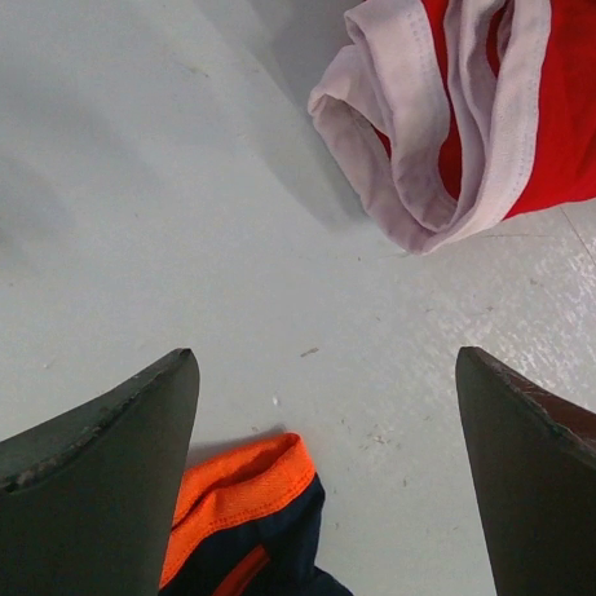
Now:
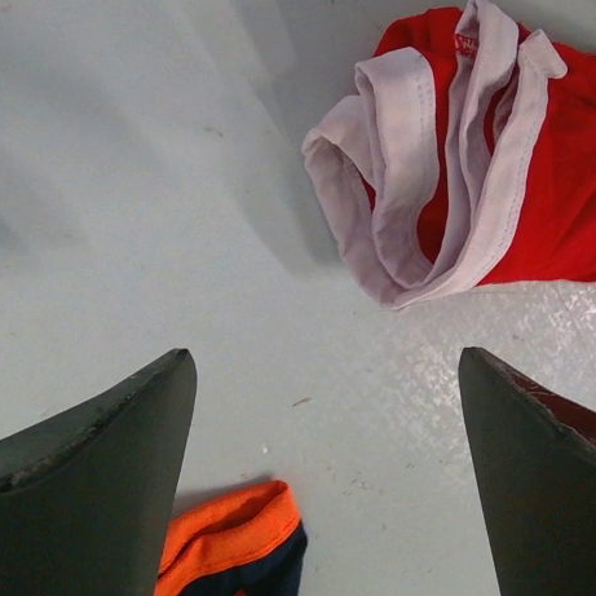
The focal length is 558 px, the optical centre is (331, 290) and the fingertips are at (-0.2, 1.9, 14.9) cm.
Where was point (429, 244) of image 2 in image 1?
[453, 182]
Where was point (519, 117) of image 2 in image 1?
[520, 37]
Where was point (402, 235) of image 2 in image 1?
[424, 178]
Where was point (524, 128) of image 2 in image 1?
[527, 48]
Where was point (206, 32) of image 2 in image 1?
out of view
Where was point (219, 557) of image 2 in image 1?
[234, 511]
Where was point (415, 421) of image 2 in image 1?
[431, 372]
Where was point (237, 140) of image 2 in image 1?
[244, 108]
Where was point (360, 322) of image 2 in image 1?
[366, 269]
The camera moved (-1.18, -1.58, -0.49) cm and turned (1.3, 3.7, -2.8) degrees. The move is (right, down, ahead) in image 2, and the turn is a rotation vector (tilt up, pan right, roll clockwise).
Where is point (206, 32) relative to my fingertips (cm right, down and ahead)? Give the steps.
Same point in image 1: out of view, so can't triangulate
Depth: about 16.7 cm
Right of the camera = (x - centre x) * depth / focal length = (206 - 331) * 16.7 / 558 = -3.7 cm
Down from the camera = (y - centre y) * depth / focal length = (32 - 290) * 16.7 / 558 = -7.7 cm
From the fingertips = (right, down, depth) - fingertips = (-3.7, -7.7, 16.7) - (-0.2, 1.9, 14.9) = (-3.5, -9.6, 1.8) cm
Between the fingers? no
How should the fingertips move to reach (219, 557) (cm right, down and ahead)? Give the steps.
Same point in image 1: (234, 511)
Lens distortion: small
Without the rotation = (234, 511) rotated by (-1.3, -3.7, 2.8) degrees = (184, 523)
Parallax in x = 184 - 219 = -35 px
Pixels from centre = 184 - 331 = -147 px
Depth = (focal length * move right - pixels from centre * move ahead) / parallax = (558 * (-1.18) - (-147) * (-0.49)) / (-35) = (-658.44 - 72.03) / (-35) = -730.47 / (-35) = 20.9 cm
Right of the camera = (x - centre x) * depth / focal length = (219 - 331) * 20.9 / 558 = -4.2 cm
Down from the camera = (y - centre y) * depth / focal length = (557 - 290) * 20.9 / 558 = 10.0 cm
From the fingertips = (right, down, depth) - fingertips = (-4.2, 10.0, 20.9) - (-0.2, 1.9, 14.9) = (-4.0, 8.1, 6.0) cm
Between the fingers? no
